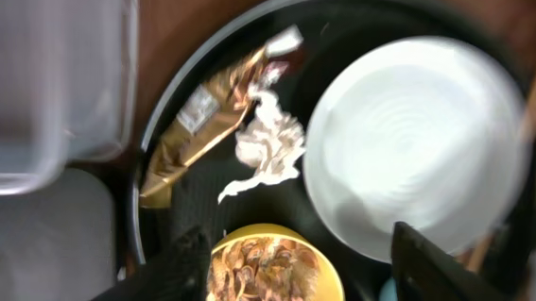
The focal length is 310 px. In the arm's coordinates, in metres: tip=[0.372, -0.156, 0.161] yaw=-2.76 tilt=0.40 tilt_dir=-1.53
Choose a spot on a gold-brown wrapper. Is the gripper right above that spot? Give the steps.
Gold-brown wrapper: pixel (206, 124)
Going straight down, the gripper lands at: (276, 163)
Error right in the image ≈ -0.050 m
Error up in the image ≈ 0.028 m
Image right, in the arm's axes = (cos(yaw), sin(yaw)) = (cos(-2.76), sin(-2.76)) = (-0.928, -0.372)
Image up, in the arm's axes = (-sin(yaw), cos(yaw)) = (0.372, -0.928)
Move = error right × image right + error up × image up = -0.050 × (-0.928, -0.372) + 0.028 × (0.372, -0.928) = (0.057, -0.007) m
Target = tip + move = (0.372, -0.156) + (0.057, -0.007) = (0.429, -0.163) m
Length of the move = √(0.057² + (-0.007)²) = 0.057 m
Lined up (within 0.02 m)? 0.057 ≥ 0.02, so no
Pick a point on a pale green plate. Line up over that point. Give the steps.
Pale green plate: pixel (416, 145)
Going straight down, the gripper lands at: (276, 163)
Error right in the image ≈ 0.123 m
Error up in the image ≈ 0.008 m
Image right, in the arm's axes = (cos(yaw), sin(yaw)) = (cos(-2.76), sin(-2.76)) = (-0.928, -0.372)
Image up, in the arm's axes = (-sin(yaw), cos(yaw)) = (0.372, -0.928)
Move = error right × image right + error up × image up = 0.123 × (-0.928, -0.372) + 0.008 × (0.372, -0.928) = (-0.111, -0.053) m
Target = tip + move = (0.372, -0.156) + (-0.111, -0.053) = (0.261, -0.209) m
Length of the move = √((-0.111)² + (-0.053)²) = 0.123 m
Lined up to begin with (within 0.02 m)? 0.123 ≥ 0.02, so no
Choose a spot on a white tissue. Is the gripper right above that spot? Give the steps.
White tissue: pixel (269, 145)
Going straight down, the gripper lands at: (276, 163)
Error right in the image ≈ -0.006 m
Error up in the image ≈ 0.013 m
Image right, in the arm's axes = (cos(yaw), sin(yaw)) = (cos(-2.76), sin(-2.76)) = (-0.928, -0.372)
Image up, in the arm's axes = (-sin(yaw), cos(yaw)) = (0.372, -0.928)
Move = error right × image right + error up × image up = -0.006 × (-0.928, -0.372) + 0.013 × (0.372, -0.928) = (0.010, -0.010) m
Target = tip + move = (0.372, -0.156) + (0.010, -0.010) = (0.382, -0.166) m
Length of the move = √(0.010² + (-0.010)²) = 0.014 m
Lined up (within 0.02 m)? 0.014 < 0.02, so yes
